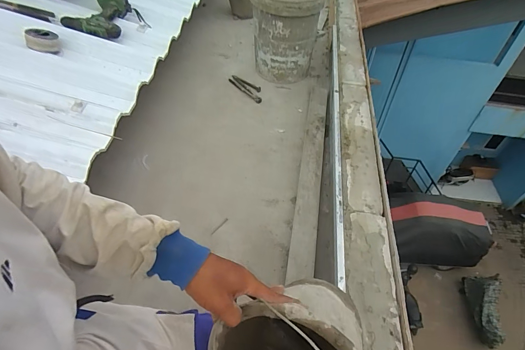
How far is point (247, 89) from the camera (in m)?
1.43
